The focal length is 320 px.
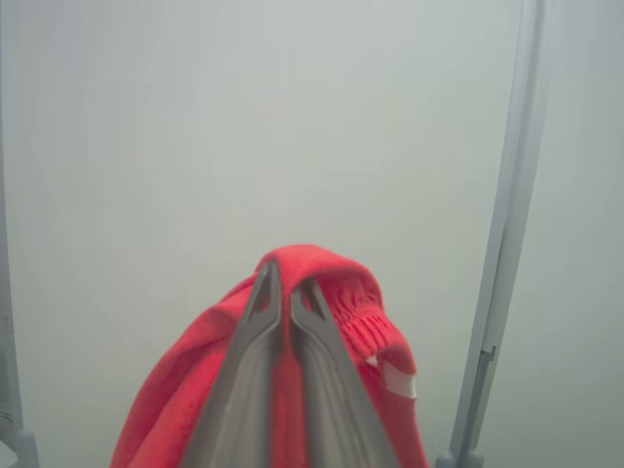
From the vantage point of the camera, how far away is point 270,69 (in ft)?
1.856

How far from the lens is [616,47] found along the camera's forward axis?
617 millimetres

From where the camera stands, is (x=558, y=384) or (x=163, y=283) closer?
(x=163, y=283)

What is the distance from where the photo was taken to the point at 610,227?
67.3 cm

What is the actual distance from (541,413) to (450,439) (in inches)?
8.54

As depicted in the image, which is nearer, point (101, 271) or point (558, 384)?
point (101, 271)

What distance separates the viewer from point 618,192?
0.663 m

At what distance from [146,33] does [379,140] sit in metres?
0.452

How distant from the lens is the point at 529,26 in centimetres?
59.3

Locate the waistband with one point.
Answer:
[355,305]

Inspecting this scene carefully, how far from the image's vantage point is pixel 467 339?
67.3 centimetres

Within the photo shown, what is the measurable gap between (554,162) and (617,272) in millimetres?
281

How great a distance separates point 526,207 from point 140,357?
2.717 ft

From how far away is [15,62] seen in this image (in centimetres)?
52.3

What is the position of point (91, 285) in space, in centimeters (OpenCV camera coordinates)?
(-42.6, 9.9, 58.0)

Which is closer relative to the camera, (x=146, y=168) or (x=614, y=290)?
(x=146, y=168)

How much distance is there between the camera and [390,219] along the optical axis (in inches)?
24.65

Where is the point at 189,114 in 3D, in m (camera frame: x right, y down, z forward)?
(-0.219, -0.215, 0.563)
